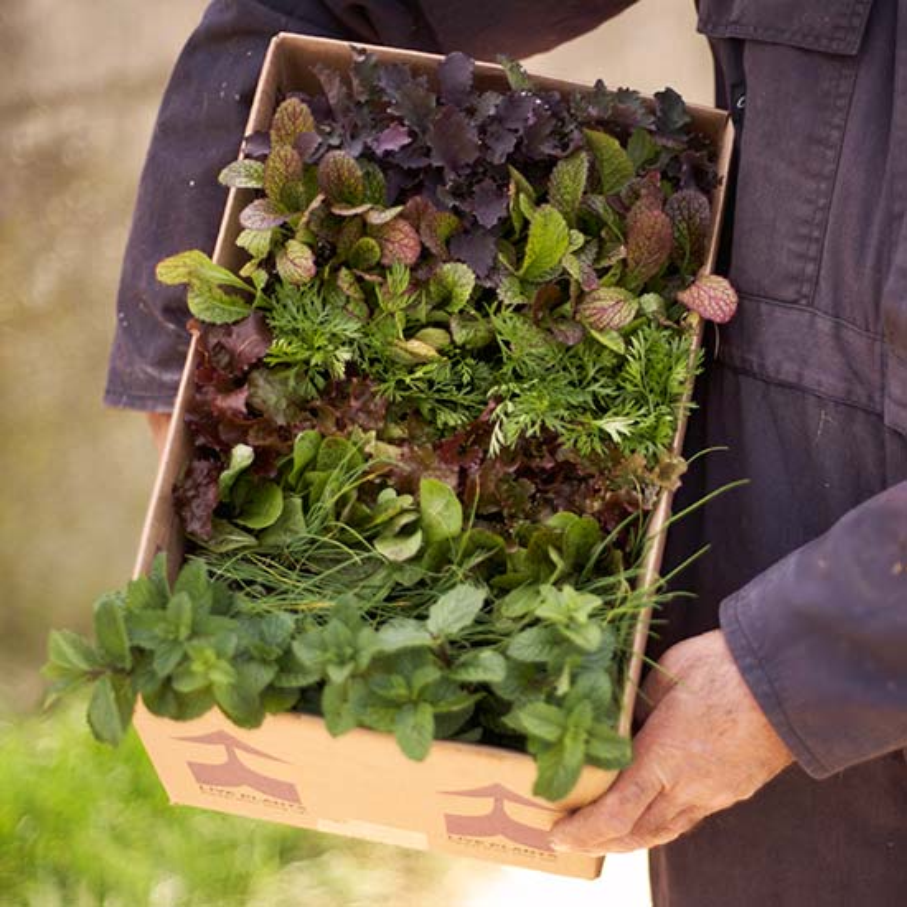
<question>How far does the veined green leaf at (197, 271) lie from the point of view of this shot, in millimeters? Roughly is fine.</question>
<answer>1104 millimeters</answer>
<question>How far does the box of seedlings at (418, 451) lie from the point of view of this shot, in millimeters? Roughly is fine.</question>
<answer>1100 millimeters</answer>
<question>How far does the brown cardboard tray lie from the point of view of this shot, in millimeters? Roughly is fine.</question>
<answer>1017 millimeters</answer>
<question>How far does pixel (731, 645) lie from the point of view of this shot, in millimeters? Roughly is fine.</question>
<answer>1009 millimeters</answer>
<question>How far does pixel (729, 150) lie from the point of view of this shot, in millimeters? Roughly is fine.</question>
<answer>1137 millimeters</answer>
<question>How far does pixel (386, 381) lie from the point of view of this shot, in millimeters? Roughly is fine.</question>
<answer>1107 millimeters</answer>
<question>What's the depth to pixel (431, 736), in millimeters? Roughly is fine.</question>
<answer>952 millimeters</answer>
